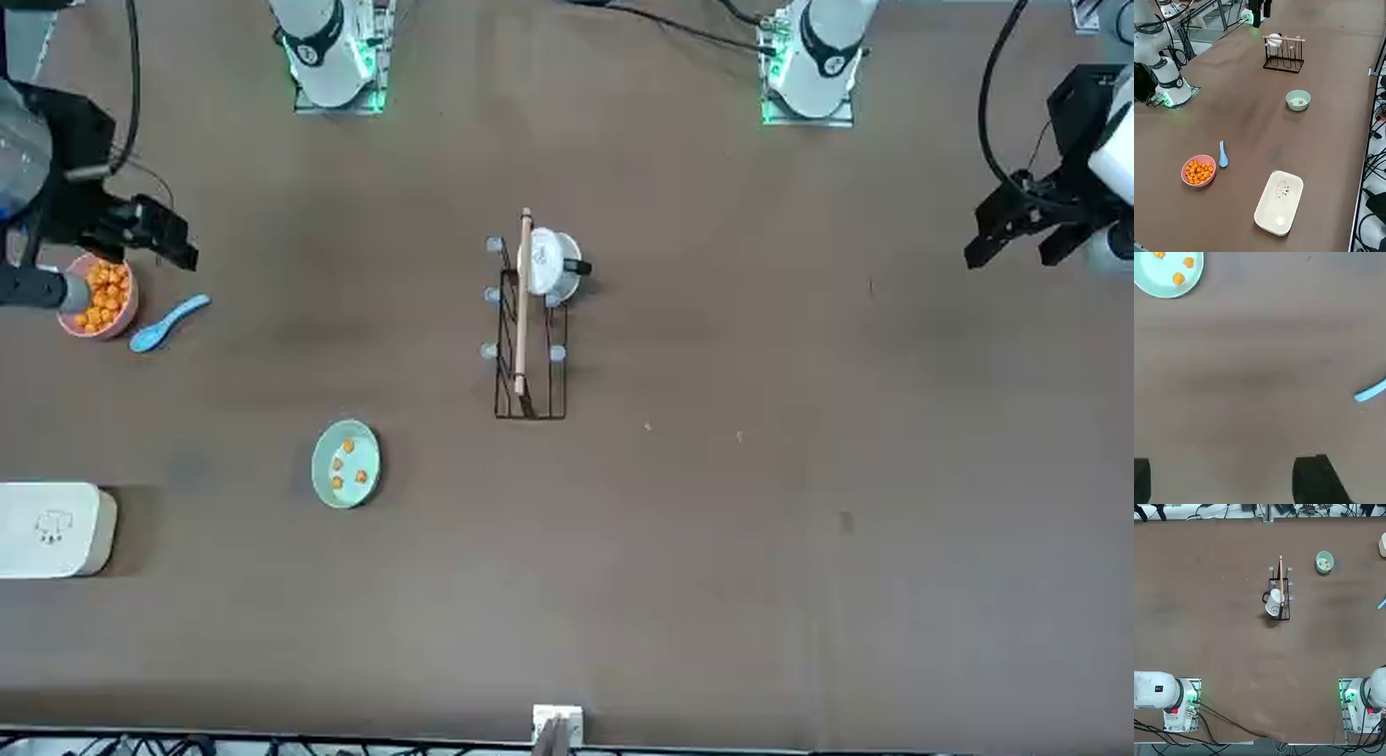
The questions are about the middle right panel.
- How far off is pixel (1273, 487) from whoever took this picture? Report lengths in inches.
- 27.4 in
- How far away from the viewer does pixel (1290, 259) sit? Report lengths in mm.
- 552 mm
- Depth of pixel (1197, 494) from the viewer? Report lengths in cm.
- 68.7 cm
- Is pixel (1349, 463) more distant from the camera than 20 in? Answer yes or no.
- Yes
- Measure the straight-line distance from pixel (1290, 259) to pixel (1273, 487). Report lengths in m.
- 0.444 m
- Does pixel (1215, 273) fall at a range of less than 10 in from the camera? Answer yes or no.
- No
